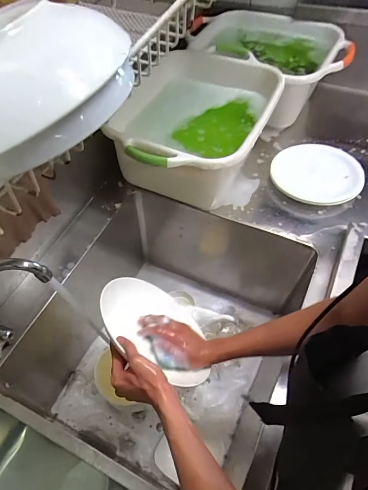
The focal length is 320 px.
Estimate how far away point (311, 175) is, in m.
0.86
